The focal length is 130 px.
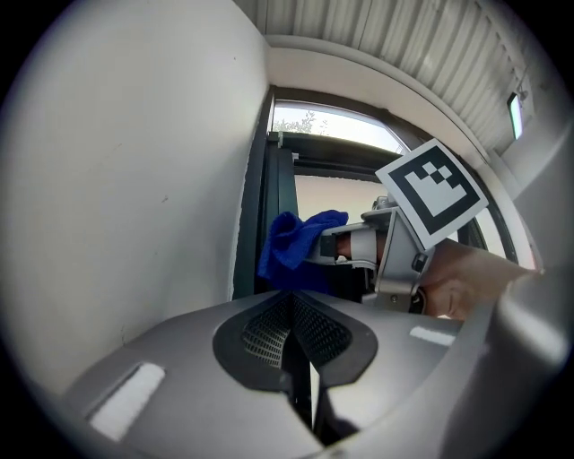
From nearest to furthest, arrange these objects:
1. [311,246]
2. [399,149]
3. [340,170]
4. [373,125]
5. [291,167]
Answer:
[311,246]
[291,167]
[340,170]
[399,149]
[373,125]

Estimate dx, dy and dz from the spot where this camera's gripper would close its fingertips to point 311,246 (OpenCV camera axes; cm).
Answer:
(1.4, -3.5, 1.4)

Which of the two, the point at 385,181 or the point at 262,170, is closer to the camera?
the point at 385,181

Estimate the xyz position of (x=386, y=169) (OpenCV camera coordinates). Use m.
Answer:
(0.073, -0.042, 0.084)

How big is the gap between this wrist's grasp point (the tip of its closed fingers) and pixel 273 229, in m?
0.06

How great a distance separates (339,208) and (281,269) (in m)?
0.27

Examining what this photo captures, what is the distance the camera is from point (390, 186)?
0.259ft

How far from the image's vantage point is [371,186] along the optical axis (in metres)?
0.40

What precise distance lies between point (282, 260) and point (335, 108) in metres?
1.21

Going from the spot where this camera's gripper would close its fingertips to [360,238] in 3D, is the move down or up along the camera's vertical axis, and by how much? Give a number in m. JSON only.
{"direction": "up", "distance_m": 0.043}

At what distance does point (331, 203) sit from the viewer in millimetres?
347

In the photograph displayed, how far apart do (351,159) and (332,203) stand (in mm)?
130

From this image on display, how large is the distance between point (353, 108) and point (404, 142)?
0.47 m

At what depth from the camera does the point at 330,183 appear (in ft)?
1.25

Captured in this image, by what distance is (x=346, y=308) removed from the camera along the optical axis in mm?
67

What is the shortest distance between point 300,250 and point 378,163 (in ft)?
1.23

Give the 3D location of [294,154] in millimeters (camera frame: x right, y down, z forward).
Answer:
(15, -170, 295)

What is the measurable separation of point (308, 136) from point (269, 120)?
20.0 centimetres

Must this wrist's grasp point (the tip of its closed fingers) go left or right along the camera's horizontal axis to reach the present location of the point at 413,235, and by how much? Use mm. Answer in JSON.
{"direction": "right", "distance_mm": 71}

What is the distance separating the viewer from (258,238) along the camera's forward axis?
19.2cm

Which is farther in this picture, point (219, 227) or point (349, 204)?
point (349, 204)

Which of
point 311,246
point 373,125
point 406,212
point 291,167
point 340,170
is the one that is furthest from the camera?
point 373,125

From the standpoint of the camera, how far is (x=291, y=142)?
0.963 ft

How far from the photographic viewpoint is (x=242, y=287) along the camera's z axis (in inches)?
6.00

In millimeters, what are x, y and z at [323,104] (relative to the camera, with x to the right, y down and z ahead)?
(261, -911, 784)

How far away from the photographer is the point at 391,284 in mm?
76
